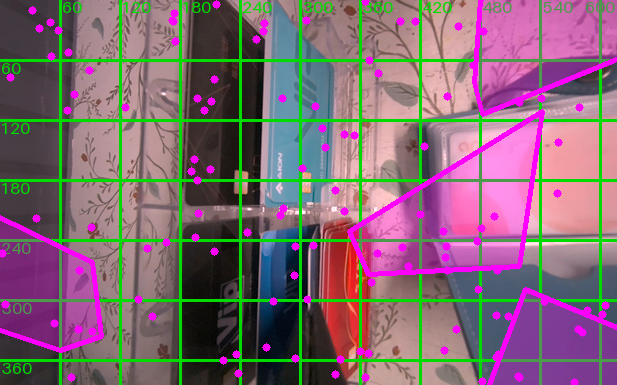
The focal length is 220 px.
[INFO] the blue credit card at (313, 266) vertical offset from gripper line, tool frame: up: 0.3 cm
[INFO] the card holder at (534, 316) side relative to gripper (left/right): right
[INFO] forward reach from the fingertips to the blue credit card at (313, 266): 2.5 cm
